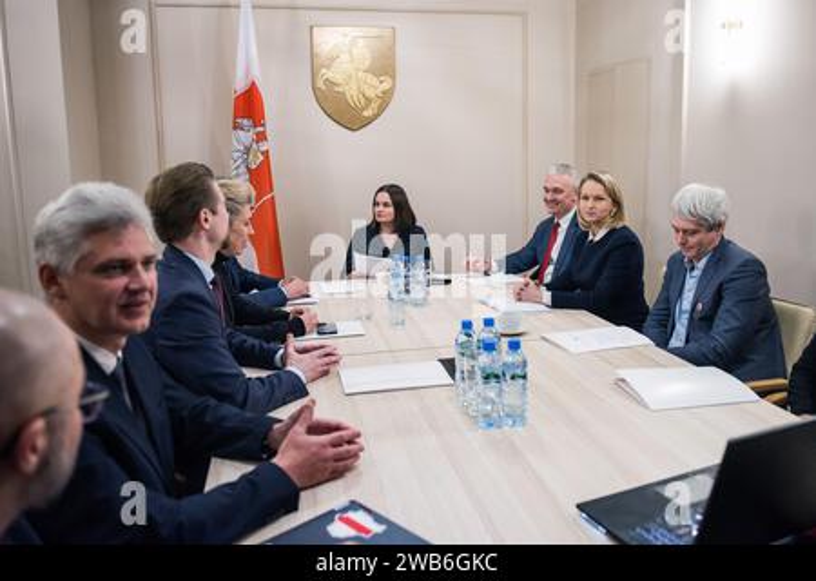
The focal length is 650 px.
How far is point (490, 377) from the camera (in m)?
1.61
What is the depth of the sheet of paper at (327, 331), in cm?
252.0
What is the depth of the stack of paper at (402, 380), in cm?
193.0
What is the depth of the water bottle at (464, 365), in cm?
182.3
